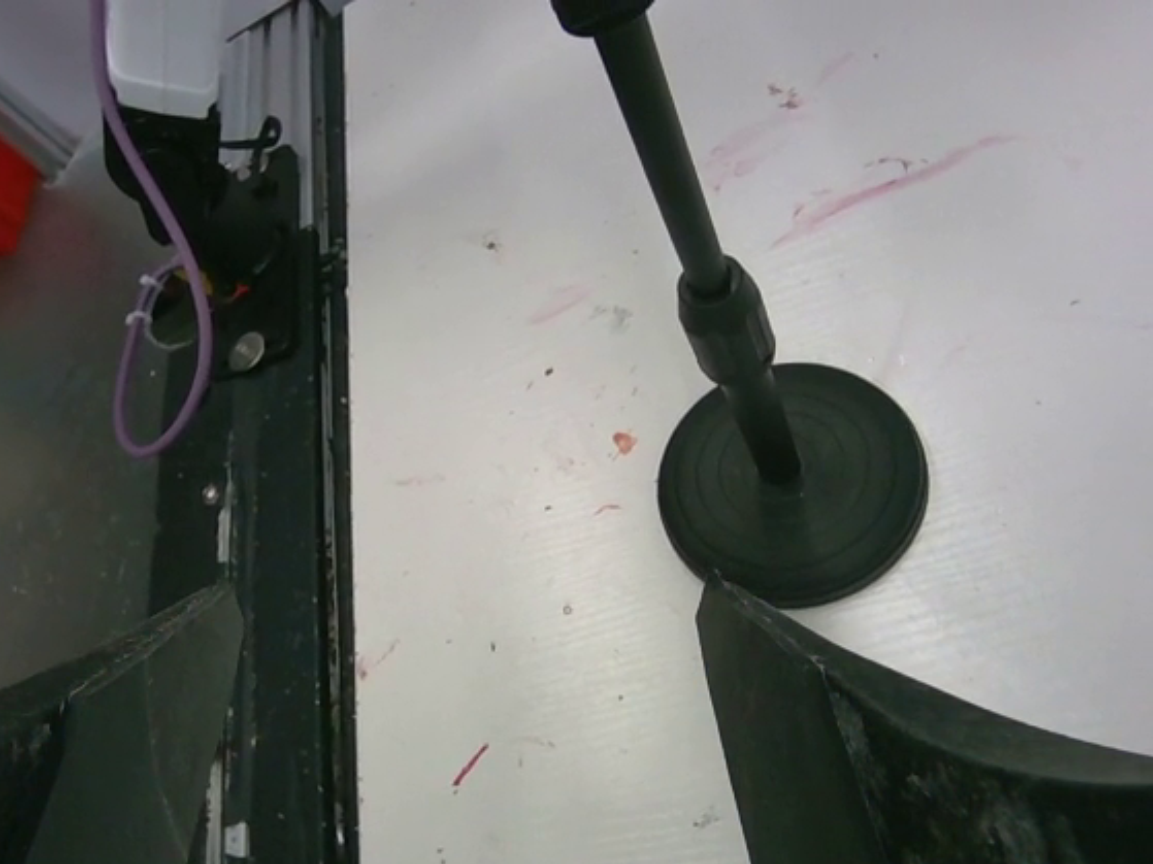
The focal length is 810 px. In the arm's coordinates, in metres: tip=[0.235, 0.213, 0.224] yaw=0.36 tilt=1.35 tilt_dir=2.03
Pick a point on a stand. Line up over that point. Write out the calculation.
Stand: pixel (795, 483)
Going straight down, the gripper lands at: (703, 761)
Error right in the picture ≈ 0.055 m
Error up in the picture ≈ 0.103 m
Picture right, in the arm's axes = (cos(yaw), sin(yaw)) = (cos(0.36), sin(0.36)) = (0.936, 0.352)
Picture up, in the arm's axes = (-sin(yaw), cos(yaw)) = (-0.352, 0.936)
Move = error right · picture right + error up · picture up = 0.055 · (0.936, 0.352) + 0.103 · (-0.352, 0.936) = (0.015, 0.116) m
Target = tip + move = (0.235, 0.213) + (0.015, 0.116) = (0.250, 0.329) m
Length of the move = √(0.015² + 0.116²) = 0.117 m
Already lined up (within 0.02 m)? 0.117 ≥ 0.02, so no
